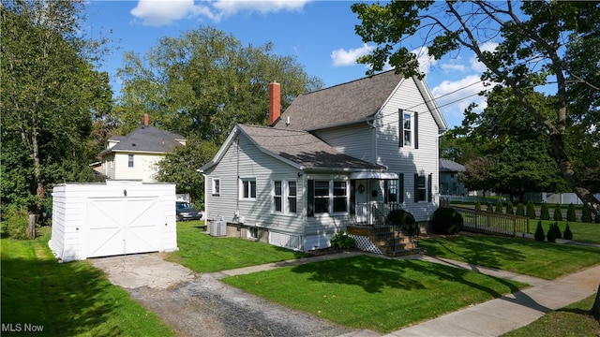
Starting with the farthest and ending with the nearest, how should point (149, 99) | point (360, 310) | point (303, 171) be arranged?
point (149, 99) → point (303, 171) → point (360, 310)

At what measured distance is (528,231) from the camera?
21.2 metres

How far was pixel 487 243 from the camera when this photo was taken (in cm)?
1755

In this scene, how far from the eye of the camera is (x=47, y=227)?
922 inches

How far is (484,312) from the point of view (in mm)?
8438

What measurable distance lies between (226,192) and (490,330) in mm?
15526

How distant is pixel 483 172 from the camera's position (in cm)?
4591

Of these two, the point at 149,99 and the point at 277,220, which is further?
the point at 149,99

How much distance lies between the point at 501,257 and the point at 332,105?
11692 millimetres

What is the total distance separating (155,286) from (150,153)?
30.8 m

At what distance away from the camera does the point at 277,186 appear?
55.1 ft

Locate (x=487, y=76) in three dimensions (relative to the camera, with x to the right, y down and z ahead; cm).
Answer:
(551, -271, 1097)

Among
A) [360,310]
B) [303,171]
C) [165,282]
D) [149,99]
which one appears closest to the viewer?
[360,310]

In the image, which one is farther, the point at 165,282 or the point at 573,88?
the point at 573,88

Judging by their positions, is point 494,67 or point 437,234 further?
point 437,234

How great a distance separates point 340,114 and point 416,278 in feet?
35.4

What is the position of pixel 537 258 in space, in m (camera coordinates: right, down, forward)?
(9.03, 3.44, 14.22)

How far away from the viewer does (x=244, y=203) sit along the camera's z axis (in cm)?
1892

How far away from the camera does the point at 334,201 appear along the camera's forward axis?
1617cm

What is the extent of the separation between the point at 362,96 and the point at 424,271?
423 inches

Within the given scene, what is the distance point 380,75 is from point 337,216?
30.5 ft

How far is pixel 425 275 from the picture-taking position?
11.5 m

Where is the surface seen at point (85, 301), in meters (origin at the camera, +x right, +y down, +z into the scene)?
(-5.12, 3.20, 8.95)
